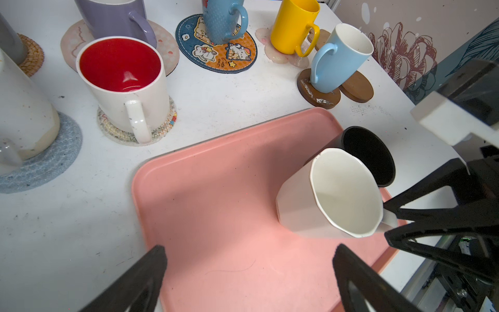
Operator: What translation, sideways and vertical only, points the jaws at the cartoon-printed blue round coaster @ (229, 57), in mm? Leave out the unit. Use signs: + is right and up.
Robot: [-40, +88]
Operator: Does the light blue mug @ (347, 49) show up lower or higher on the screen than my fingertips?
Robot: higher
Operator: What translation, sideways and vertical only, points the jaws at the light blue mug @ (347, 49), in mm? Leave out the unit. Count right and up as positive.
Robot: [+174, +101]
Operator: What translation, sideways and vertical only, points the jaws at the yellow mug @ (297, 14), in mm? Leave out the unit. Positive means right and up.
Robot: [+100, +161]
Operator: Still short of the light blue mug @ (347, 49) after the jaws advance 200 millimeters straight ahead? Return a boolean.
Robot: true
